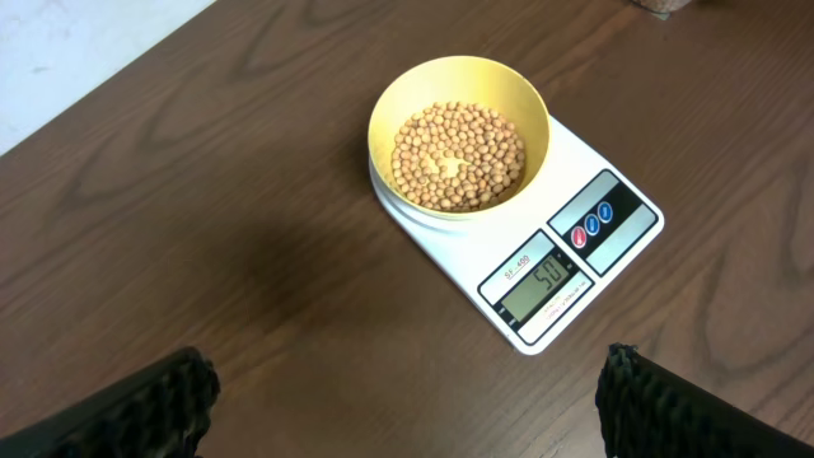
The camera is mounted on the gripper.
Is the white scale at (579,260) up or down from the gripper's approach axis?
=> Down
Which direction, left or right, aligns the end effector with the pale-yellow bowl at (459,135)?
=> Right
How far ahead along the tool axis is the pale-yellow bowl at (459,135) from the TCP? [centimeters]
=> ~24.0 cm
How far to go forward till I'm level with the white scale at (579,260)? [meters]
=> ~0.189 m
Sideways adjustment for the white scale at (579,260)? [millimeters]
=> Right: 123 mm
